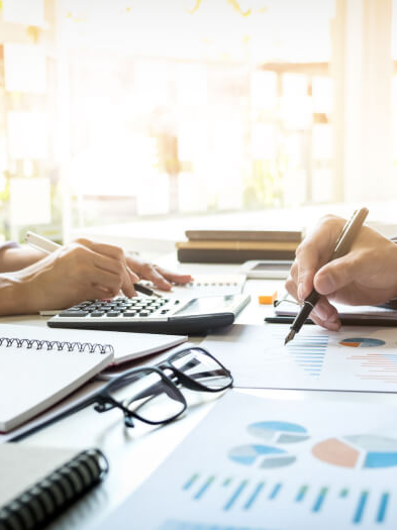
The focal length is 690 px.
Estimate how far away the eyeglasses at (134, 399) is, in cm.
65.1
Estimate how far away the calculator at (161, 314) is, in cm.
94.8
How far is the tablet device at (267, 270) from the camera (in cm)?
148.6
